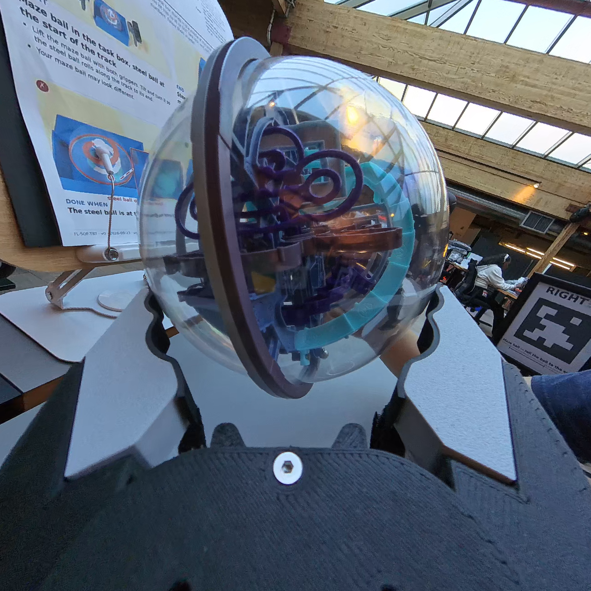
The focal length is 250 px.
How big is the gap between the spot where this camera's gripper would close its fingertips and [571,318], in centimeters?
102.3

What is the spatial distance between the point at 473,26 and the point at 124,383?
25.489 feet

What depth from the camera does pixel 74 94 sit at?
0.20 metres

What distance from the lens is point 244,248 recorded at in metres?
0.08

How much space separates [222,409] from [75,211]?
0.24 metres

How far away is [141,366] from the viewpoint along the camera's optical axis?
7.7cm

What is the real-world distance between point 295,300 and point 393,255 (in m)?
0.04

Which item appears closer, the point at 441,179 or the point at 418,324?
the point at 441,179

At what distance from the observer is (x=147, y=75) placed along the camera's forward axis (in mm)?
248

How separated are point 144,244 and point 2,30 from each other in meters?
0.21

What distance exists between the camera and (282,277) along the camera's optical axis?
84mm

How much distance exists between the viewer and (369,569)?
0.126 ft

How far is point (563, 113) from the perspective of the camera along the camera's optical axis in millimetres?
3097

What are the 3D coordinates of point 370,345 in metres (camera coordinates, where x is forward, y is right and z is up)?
(0.102, 0.031, -0.020)

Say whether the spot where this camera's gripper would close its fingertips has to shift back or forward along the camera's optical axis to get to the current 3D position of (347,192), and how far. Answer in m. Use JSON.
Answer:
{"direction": "back", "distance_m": 0.066}

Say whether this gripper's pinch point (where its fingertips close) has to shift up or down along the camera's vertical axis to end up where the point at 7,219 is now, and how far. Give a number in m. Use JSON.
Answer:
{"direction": "up", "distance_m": 0.039}

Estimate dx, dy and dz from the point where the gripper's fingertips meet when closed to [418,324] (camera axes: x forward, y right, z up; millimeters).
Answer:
(344, 248, -73)

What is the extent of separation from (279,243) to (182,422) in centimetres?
6.1

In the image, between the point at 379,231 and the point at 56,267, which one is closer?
the point at 379,231

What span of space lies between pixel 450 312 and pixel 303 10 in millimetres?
5442

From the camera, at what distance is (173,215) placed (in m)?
0.09

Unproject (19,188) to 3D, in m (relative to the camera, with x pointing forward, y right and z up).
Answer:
(0.176, -0.195, 0.076)

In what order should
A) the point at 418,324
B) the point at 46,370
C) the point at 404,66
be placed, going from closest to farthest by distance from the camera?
the point at 46,370 → the point at 418,324 → the point at 404,66

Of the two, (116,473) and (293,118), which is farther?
(293,118)

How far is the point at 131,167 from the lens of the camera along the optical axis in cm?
24.7

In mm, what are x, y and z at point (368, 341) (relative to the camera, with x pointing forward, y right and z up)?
(100, 30, -19)

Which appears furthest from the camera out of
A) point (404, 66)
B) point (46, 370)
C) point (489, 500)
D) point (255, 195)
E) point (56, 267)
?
point (404, 66)
